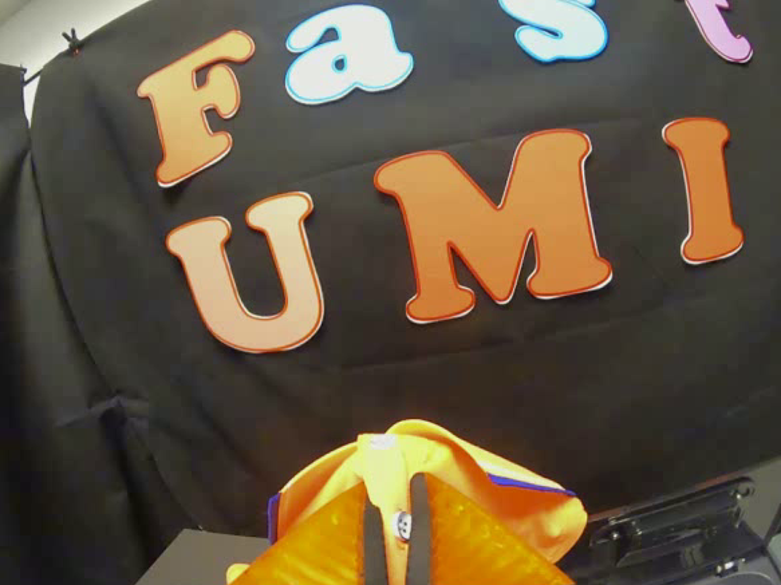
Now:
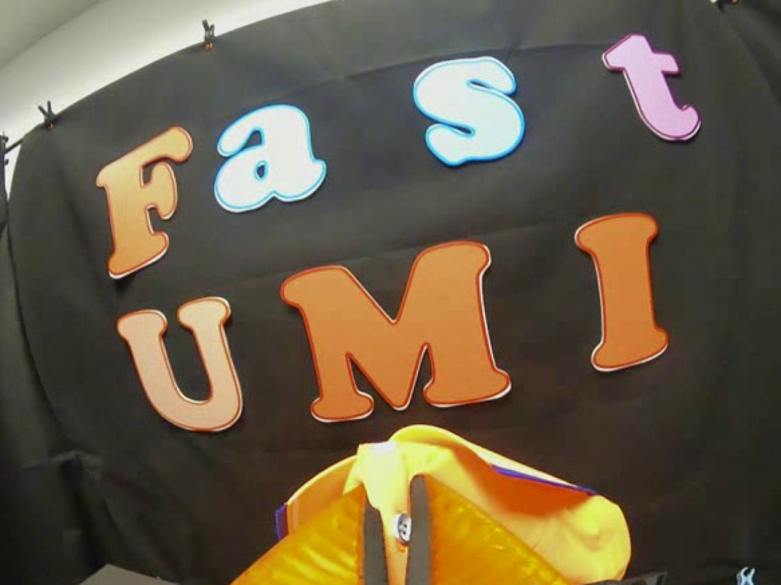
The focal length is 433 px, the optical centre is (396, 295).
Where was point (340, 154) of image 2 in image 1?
[427, 48]
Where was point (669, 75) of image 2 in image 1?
[721, 9]
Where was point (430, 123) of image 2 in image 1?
[519, 25]
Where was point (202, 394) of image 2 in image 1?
[274, 306]
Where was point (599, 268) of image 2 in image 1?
[684, 163]
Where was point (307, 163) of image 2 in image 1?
[392, 56]
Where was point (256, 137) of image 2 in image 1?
[331, 34]
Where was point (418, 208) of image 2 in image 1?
[513, 98]
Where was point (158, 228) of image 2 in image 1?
[218, 128]
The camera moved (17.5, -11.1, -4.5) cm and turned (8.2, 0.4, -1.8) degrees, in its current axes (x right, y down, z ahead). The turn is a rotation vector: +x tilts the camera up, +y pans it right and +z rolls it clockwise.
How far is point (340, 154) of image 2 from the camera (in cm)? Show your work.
Match in image 1: (427, 48)
Lens distortion: too large to triangulate
Depth by eye ≈ 78.3 cm
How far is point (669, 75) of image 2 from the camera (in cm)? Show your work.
Match in image 1: (721, 9)
Lens distortion: too large to triangulate
Depth by eye ≈ 70.6 cm
